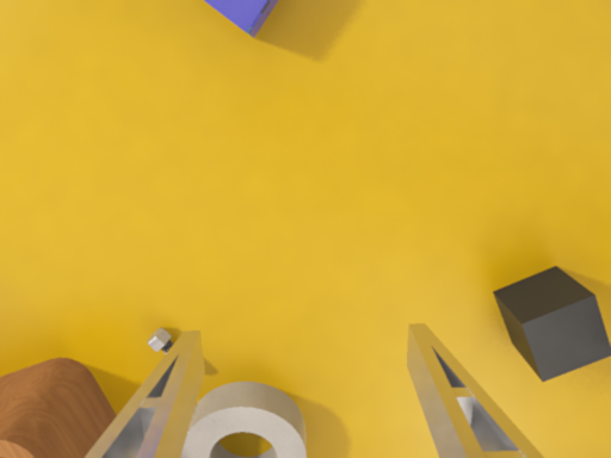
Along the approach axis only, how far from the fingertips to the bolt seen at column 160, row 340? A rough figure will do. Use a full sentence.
The bolt seen at column 160, row 340 lies ahead of the gripper tips, along the gripper axis, by 9 cm.
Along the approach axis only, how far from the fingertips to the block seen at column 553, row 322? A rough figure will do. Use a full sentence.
The block seen at column 553, row 322 lies ahead of the gripper tips, along the gripper axis, by 7 cm.
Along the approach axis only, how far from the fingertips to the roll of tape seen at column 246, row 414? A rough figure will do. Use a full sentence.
The roll of tape seen at column 246, row 414 lies ahead of the gripper tips, along the gripper axis, by 8 cm.
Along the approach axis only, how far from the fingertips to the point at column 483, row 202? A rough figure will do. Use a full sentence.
The point at column 483, row 202 lies ahead of the gripper tips, along the gripper axis, by 10 cm.
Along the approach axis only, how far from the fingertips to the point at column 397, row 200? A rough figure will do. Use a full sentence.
The point at column 397, row 200 lies ahead of the gripper tips, along the gripper axis, by 10 cm.
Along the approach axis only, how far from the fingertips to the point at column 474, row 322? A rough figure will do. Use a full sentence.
The point at column 474, row 322 lies ahead of the gripper tips, along the gripper axis, by 10 cm.
